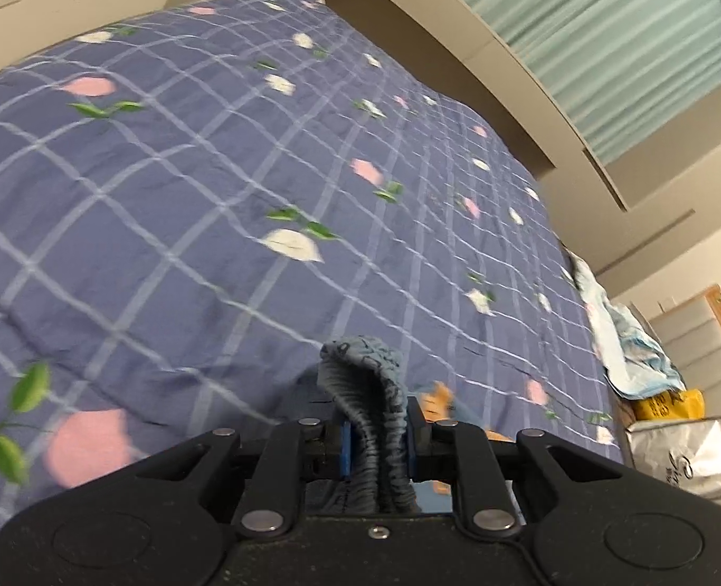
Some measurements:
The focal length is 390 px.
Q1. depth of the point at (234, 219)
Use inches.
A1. 11.6

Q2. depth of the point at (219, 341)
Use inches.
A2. 9.2

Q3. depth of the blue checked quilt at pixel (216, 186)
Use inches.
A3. 11.8

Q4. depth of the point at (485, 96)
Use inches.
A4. 62.8

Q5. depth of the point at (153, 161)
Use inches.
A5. 10.3

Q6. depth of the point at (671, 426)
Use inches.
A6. 29.6

